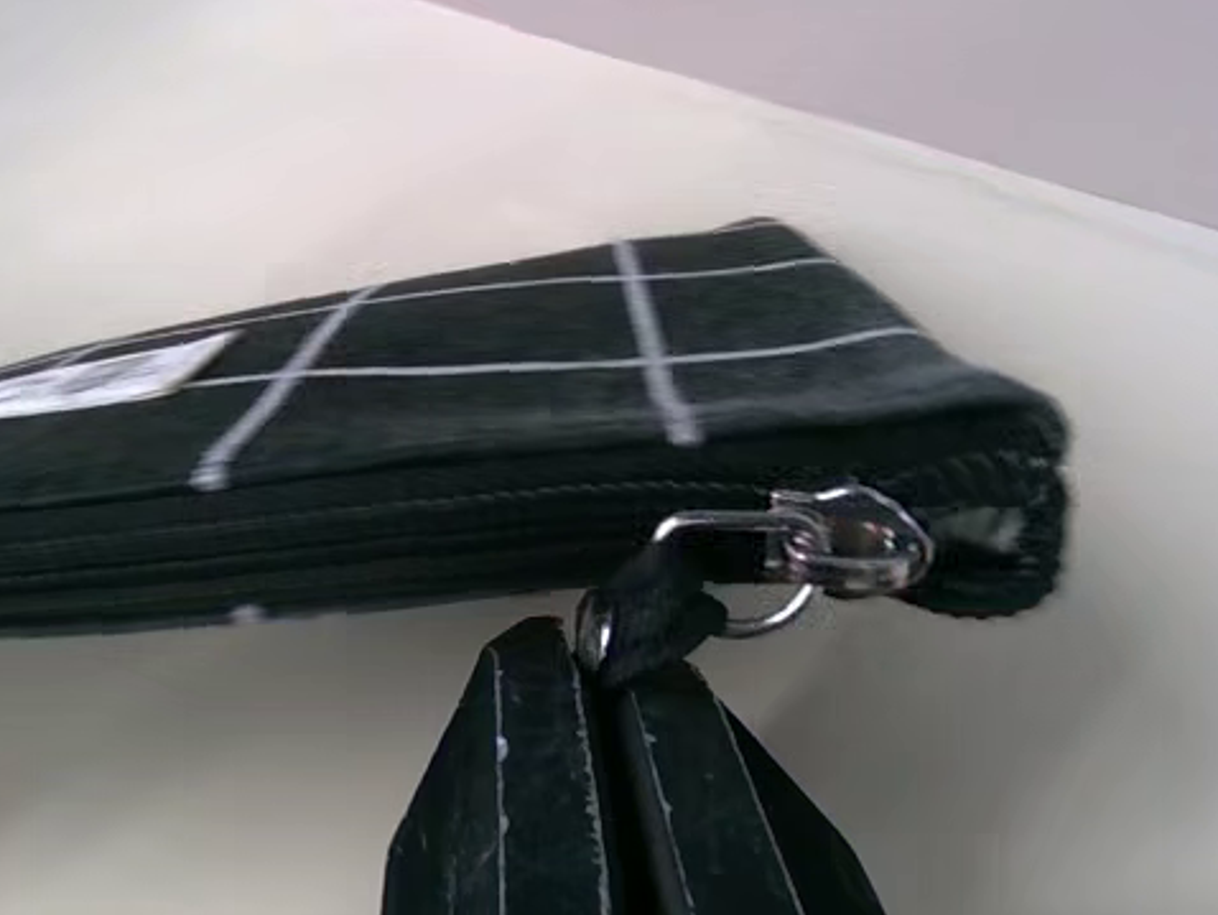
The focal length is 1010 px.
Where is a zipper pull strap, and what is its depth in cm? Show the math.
Location: (847, 541)
Edges: (580, 620), (907, 513)
Size in pixels = √((907 - 580)² + (620 - 513)²) = 344 px
Actual size ≈ 2.8 cm
Distance = focal length · actual size / size in pixels = 1010 · 2.8 / 344 = 8.2 cm
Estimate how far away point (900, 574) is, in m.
0.081
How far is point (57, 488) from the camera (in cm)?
9.9
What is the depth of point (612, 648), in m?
0.078
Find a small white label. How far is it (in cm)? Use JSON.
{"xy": [143, 375], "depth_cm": 13.1}
